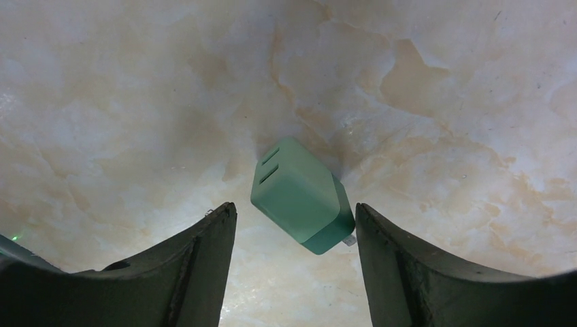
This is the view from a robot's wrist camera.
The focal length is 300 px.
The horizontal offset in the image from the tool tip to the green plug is 2 mm right.
